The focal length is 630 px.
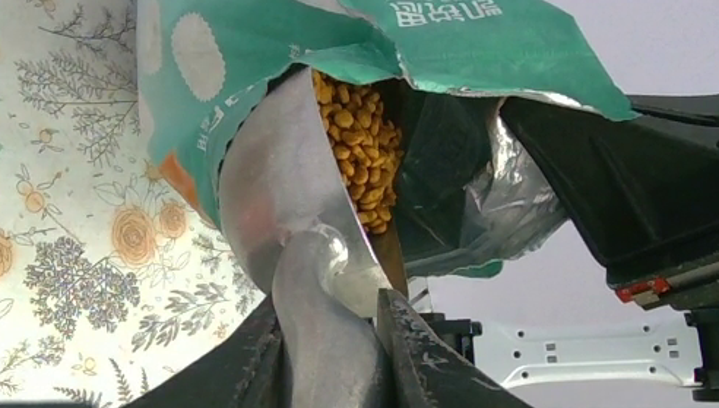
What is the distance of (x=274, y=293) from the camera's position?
13.1cm

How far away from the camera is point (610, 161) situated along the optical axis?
0.240m

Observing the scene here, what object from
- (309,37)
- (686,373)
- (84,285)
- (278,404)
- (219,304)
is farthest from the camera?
(686,373)

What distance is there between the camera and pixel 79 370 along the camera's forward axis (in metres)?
0.365

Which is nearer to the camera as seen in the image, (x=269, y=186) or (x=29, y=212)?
(x=269, y=186)

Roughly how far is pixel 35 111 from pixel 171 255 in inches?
5.37

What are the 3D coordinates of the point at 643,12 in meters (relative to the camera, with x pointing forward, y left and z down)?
(0.763, -0.340, -0.229)

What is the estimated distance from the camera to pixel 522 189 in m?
0.261

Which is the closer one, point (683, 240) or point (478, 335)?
point (683, 240)

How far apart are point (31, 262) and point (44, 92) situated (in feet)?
0.344

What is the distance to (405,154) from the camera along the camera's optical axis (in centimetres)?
24.8

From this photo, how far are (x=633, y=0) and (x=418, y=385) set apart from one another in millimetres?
797

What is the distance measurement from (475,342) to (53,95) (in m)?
0.380

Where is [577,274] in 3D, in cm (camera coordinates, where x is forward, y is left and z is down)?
(82.6, -28.5, 9.2)

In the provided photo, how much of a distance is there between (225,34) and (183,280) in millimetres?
282

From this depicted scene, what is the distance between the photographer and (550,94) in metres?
0.211

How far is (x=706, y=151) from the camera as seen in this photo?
0.223m

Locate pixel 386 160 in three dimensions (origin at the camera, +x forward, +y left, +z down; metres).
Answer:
(0.233, -0.010, -0.016)

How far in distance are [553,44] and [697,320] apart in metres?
0.418

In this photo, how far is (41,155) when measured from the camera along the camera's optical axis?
0.368m

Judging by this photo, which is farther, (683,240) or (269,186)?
(683,240)

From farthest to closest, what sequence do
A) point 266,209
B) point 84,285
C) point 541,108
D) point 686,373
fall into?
point 686,373 > point 84,285 > point 541,108 > point 266,209

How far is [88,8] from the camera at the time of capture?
16.56 inches
